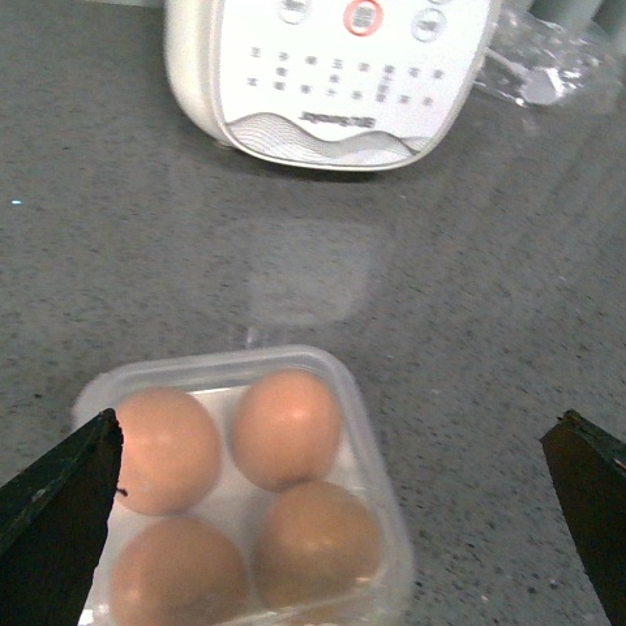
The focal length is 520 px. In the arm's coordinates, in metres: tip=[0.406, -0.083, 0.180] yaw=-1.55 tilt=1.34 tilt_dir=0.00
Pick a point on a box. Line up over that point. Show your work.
Box: at (241, 498)
Spot straight below the gripper: (287, 574)
Gap right in the picture ≈ -0.014 m
Gap up in the picture ≈ 0.031 m
Picture right, in the arm's axes = (cos(yaw), sin(yaw)) = (cos(-1.55), sin(-1.55)) = (0.021, -1.000)
Picture up, in the arm's axes = (-sin(yaw), cos(yaw)) = (1.000, 0.021)
Move = gap right × picture right + gap up × picture up = -0.014 × (0.021, -1.000) + 0.031 × (1.000, 0.021) = (0.031, 0.015) m
Target = tip + move = (0.406, -0.083) + (0.031, 0.015) = (0.437, -0.068) m
Distance to move = √(0.031² + 0.015²) = 0.034 m
Lined up before the move (within 0.02 m)? 0.034 ≥ 0.02, so no
